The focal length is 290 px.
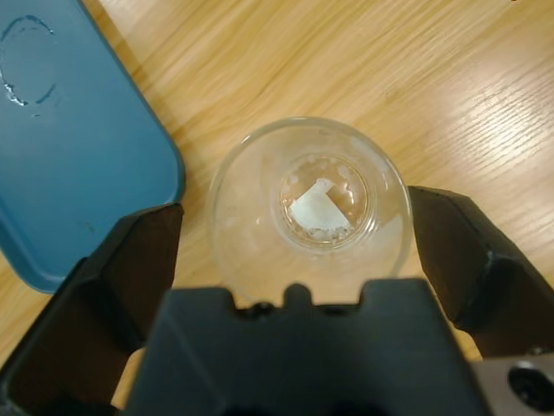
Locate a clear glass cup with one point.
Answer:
[308, 210]

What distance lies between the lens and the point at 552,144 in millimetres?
144

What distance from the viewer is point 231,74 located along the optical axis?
183mm

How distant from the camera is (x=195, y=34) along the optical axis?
0.18 meters

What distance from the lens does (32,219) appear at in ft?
0.79

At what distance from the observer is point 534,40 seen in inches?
5.50

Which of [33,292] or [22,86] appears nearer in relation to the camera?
[22,86]

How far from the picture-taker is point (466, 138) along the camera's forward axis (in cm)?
15.5

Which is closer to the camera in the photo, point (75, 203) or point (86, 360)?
point (86, 360)

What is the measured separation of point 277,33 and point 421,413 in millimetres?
188

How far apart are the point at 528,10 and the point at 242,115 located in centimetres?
16.2

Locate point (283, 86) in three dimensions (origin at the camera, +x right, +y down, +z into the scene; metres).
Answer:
(0.004, -0.072, 0.176)

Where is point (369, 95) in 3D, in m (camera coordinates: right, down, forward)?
(0.053, -0.064, 0.164)

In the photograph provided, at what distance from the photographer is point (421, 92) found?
0.516 ft

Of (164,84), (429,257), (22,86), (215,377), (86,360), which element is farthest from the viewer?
(22,86)

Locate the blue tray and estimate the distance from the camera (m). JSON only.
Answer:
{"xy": [55, 122], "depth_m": 0.219}

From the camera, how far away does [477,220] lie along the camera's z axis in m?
0.08

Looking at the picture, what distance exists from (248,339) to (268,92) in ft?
0.53

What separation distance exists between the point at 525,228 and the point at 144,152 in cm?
24.0
